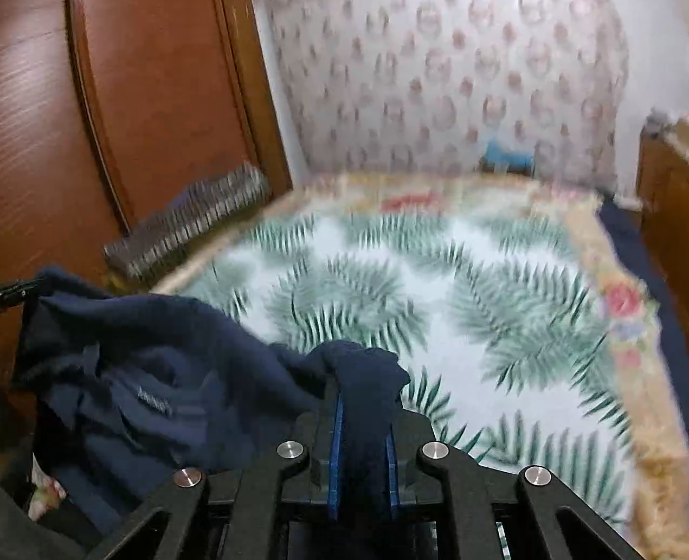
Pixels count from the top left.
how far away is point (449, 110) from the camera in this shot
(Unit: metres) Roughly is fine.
1.81 metres
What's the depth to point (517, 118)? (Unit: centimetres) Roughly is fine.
164 centimetres
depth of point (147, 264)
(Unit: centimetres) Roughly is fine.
43 centimetres
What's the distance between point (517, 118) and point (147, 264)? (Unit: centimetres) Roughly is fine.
200 centimetres
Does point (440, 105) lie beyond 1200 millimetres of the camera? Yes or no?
yes
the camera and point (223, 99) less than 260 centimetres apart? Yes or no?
yes
